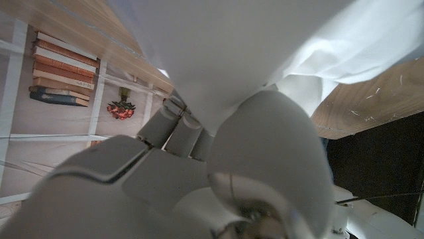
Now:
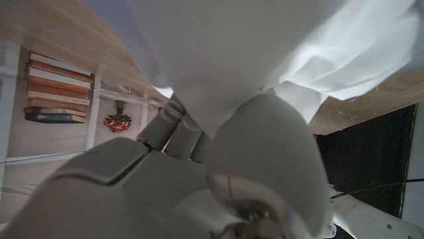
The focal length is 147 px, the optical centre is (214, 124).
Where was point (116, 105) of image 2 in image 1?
[121, 92]
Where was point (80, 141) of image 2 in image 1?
[83, 125]
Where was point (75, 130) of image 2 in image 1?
[79, 113]
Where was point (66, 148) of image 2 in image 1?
[69, 130]
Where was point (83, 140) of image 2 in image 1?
[85, 124]
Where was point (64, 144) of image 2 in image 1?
[67, 126]
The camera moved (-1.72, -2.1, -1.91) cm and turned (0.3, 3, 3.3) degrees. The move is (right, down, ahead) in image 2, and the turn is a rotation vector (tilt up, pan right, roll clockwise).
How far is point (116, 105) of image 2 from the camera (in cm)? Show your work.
In image 1: (121, 92)
Lens distortion: small
Without the rotation = (121, 92) rotated by (-0.3, -3, -3.3) degrees = (108, 97)
Parallax in x = 108 - 116 = -8 px, too small to triangulate
Depth ≈ 53.9 cm
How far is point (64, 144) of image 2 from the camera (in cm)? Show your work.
In image 1: (67, 126)
Lens distortion: small
Without the rotation = (67, 126) rotated by (-0.3, -3, -3.3) degrees = (51, 136)
Parallax in x = 51 - 64 = -13 px
Pixels from centre = 51 - 214 = -163 px
Depth = (focal length * move right - pixels from centre * move ahead) / parallax = (147 * (-1.72) - (-163) * (-1.91)) / (-13) = (-252.84 - 311.33) / (-13) = -564.17 / (-13) = 43.4 cm
